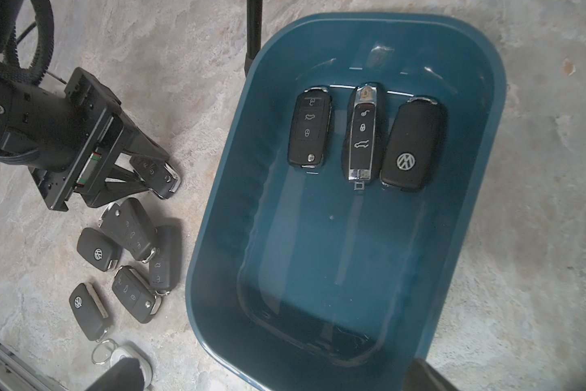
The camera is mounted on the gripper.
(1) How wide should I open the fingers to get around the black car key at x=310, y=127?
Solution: 3.4 centimetres
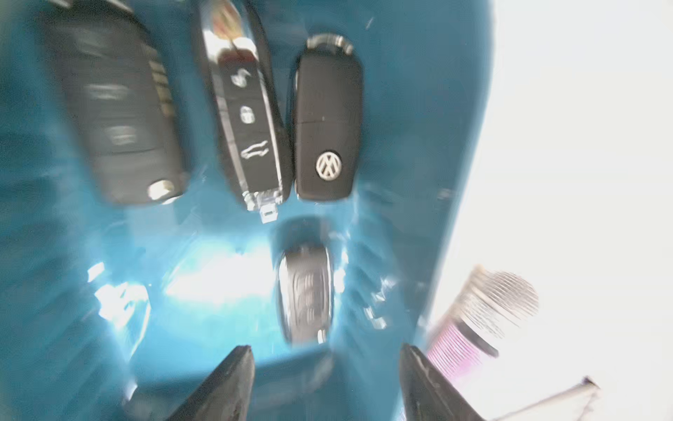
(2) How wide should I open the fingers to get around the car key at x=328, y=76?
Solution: 2.9 centimetres
